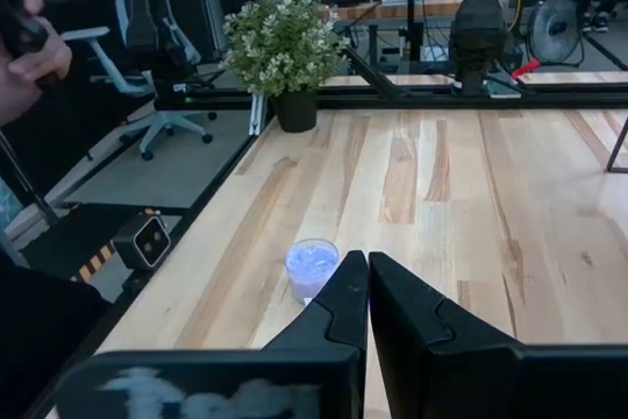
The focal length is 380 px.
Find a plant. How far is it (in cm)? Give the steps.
Position in the image: (284, 58)
Opposite edges: (232, 47), (343, 47)
Size in the image = 343 − 232 = 111 px
Physical size ≈ 16.7 cm
Depth = focal length × physical size ÷ size in the image = 380 × 16.7 ÷ 111 = 57.2 cm
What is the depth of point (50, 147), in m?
2.102
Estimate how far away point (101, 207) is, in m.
2.011
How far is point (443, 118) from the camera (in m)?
0.661
